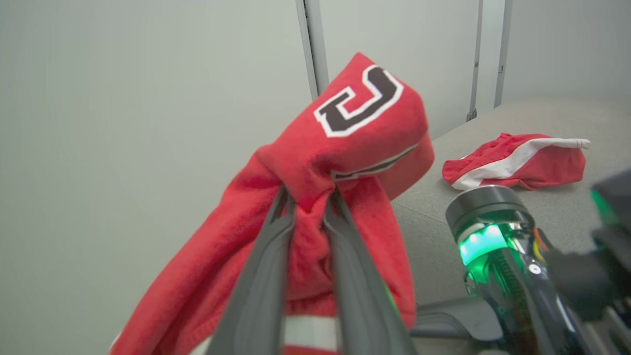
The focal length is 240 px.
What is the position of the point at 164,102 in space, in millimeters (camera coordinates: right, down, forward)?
(-327, -145, 515)

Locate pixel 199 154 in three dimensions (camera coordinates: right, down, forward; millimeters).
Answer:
(-283, -37, 587)

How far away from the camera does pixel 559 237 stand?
34.4 centimetres

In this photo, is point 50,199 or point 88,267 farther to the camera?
point 88,267

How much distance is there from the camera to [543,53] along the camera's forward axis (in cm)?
104.6

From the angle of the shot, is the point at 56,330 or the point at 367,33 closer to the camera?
the point at 56,330

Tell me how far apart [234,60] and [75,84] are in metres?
0.31

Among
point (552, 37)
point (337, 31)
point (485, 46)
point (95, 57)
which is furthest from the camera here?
point (485, 46)

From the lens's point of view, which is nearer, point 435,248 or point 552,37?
point 435,248

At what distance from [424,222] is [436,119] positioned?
91.8 centimetres

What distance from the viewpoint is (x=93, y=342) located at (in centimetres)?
53.5

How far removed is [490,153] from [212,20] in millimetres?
650

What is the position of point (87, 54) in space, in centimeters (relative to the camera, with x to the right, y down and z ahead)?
(-41.9, -21.1, 41.9)

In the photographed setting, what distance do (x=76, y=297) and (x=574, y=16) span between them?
186.5cm

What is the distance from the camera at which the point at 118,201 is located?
50.6 centimetres

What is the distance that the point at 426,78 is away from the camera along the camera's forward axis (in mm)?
1074

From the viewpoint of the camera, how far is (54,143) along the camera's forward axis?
0.42 metres

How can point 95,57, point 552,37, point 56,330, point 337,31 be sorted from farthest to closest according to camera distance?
point 552,37
point 337,31
point 56,330
point 95,57

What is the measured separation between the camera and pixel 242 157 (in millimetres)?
654

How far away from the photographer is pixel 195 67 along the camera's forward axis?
0.53 m

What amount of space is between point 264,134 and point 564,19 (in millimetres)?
1318

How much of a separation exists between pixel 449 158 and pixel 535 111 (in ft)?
1.77

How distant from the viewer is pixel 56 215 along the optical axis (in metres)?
0.45
